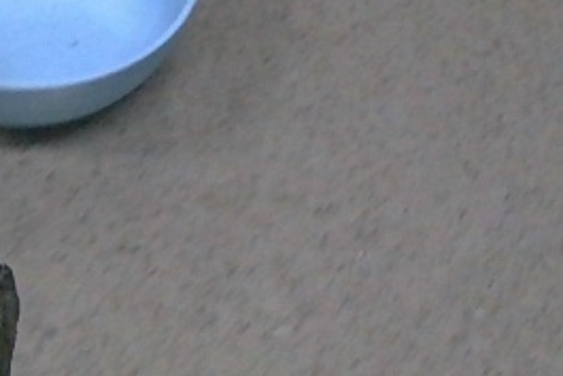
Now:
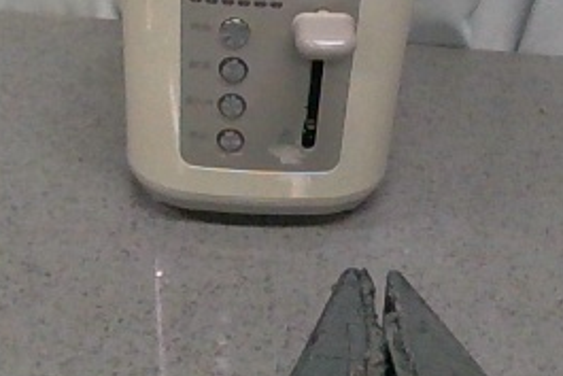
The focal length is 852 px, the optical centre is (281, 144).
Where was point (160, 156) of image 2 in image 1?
out of view
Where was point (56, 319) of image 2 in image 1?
out of view
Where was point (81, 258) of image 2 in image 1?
out of view
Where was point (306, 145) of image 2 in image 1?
out of view
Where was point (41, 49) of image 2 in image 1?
out of view
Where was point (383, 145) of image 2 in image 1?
out of view
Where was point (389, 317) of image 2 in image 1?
on the gripper
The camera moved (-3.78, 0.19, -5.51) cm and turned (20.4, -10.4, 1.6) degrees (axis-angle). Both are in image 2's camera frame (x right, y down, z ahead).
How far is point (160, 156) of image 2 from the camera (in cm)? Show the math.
Match in image 1: out of view, so can't triangulate
Estimated depth: about 45.4 cm
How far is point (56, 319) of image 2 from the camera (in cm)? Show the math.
Match in image 1: out of view, so can't triangulate
Estimated depth: about 41.6 cm
